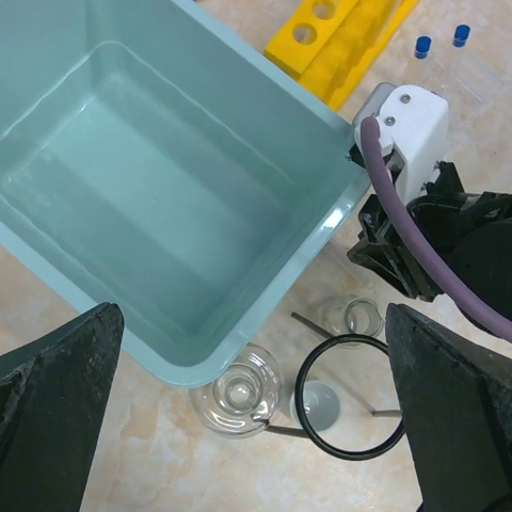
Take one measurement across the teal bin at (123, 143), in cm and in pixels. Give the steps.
Physical size: about 21.0 cm
Edges: (21, 262), (222, 26)
Size in the image = sqrt((222 - 21)^2 + (262 - 26)^2) = 310 px
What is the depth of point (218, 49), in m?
0.336
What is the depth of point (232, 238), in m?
0.443
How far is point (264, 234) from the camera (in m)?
0.447
